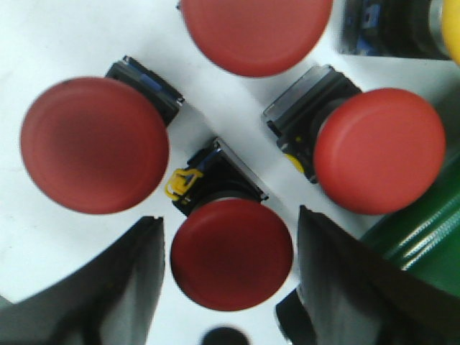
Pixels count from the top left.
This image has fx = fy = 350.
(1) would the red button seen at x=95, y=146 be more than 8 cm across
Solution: No.
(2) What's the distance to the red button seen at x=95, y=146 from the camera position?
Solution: About 9.2 cm.
